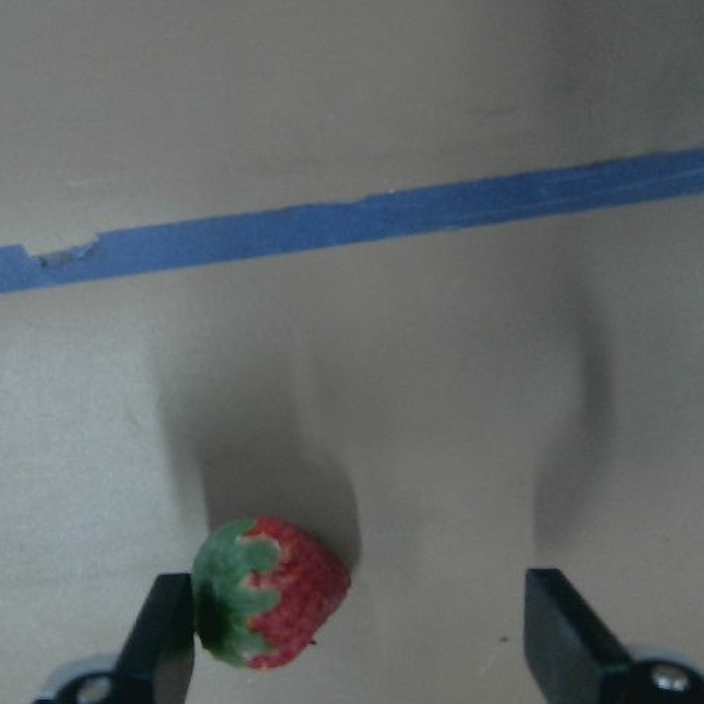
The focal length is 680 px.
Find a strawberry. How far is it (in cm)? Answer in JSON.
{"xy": [267, 585], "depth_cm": 13.9}
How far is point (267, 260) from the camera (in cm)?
15.1
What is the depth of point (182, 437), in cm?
15.9
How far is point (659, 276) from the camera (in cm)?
15.5
